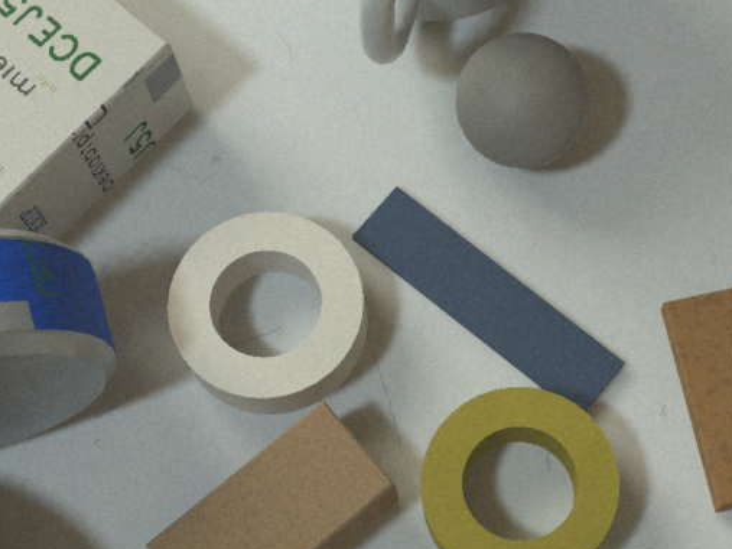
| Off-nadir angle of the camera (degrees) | 19 degrees |
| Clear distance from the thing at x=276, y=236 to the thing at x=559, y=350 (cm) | 0.7 cm |
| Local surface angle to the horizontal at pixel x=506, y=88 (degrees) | 22 degrees |
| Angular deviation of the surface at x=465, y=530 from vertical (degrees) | 90 degrees |
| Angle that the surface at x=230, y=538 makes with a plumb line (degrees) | 90 degrees |
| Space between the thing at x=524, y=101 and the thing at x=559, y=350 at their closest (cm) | 2.3 cm |
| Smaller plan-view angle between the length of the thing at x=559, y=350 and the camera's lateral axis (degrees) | 41 degrees |
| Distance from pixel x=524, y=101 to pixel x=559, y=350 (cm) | 7.3 cm |
